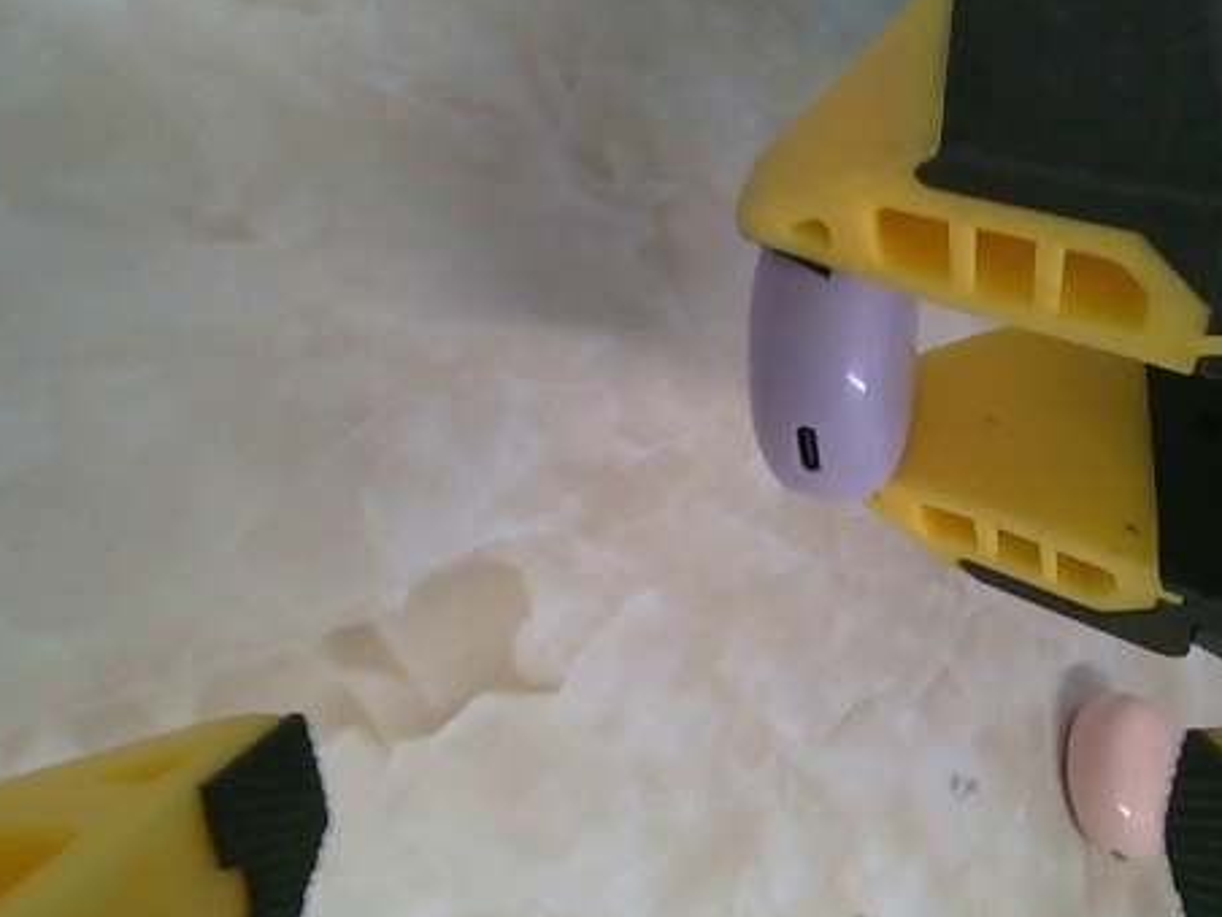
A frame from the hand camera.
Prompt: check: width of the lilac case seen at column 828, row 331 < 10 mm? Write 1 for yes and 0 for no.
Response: 0

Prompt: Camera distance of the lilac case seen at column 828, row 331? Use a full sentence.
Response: Looking through the camera, the lilac case seen at column 828, row 331 is about 144 mm away.

